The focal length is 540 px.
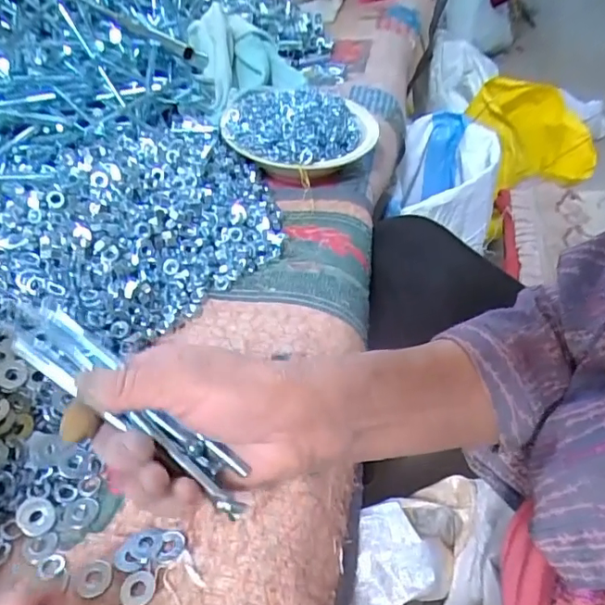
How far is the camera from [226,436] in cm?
25.8

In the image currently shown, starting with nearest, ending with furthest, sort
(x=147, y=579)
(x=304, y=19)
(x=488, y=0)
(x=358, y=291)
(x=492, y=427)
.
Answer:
1. (x=147, y=579)
2. (x=492, y=427)
3. (x=358, y=291)
4. (x=304, y=19)
5. (x=488, y=0)

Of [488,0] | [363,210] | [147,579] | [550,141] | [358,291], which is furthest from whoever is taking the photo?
[488,0]

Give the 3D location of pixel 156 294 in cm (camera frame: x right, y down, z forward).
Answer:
(-11.7, -0.7, 43.0)

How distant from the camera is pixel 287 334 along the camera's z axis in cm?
41.3

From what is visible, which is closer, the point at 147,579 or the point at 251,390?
the point at 251,390

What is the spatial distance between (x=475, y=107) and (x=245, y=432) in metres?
0.979

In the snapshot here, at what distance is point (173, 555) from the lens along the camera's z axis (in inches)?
11.45

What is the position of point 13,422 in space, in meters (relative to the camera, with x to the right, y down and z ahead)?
(-0.179, 0.074, 0.331)

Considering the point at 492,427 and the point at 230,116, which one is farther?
the point at 230,116

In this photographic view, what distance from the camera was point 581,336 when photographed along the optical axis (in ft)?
1.012

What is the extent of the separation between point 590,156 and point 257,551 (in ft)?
3.511

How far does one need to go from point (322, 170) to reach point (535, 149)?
75.3 centimetres

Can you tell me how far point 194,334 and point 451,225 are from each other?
47.9 centimetres

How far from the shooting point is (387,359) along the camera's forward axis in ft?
0.993

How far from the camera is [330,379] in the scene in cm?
26.7

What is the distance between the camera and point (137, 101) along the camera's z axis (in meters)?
0.556

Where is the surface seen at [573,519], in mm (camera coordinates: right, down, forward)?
(132, 106, 258)

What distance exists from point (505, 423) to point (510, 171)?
882mm

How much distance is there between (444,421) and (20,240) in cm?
32.6

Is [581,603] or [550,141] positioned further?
[550,141]

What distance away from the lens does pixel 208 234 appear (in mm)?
468

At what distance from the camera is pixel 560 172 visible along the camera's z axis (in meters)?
1.125
